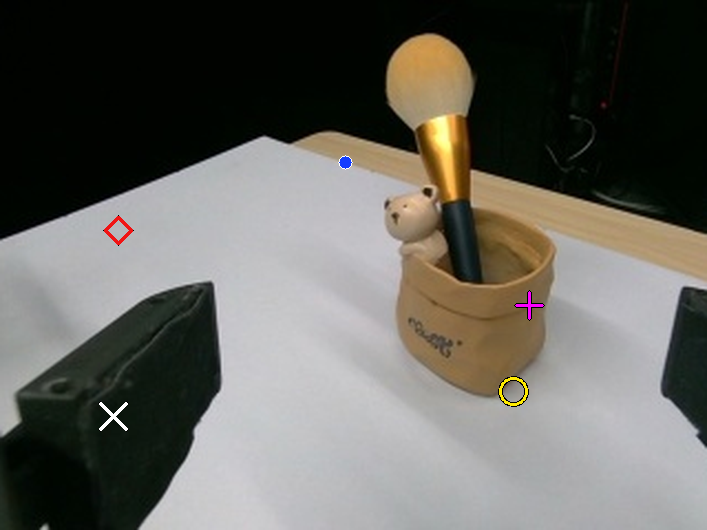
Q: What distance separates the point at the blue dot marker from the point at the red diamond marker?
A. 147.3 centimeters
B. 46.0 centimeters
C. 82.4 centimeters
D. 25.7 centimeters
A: D.
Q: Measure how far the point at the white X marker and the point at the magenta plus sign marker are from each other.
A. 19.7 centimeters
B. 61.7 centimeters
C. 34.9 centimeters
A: A.
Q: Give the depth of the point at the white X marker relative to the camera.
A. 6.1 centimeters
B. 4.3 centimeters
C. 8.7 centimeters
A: A.
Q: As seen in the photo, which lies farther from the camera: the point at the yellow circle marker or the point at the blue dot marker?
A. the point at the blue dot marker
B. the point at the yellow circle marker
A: A.
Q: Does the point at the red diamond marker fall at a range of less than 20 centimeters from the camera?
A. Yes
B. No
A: B.
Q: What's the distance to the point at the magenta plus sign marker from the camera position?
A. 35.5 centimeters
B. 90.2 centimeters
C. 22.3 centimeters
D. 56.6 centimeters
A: C.
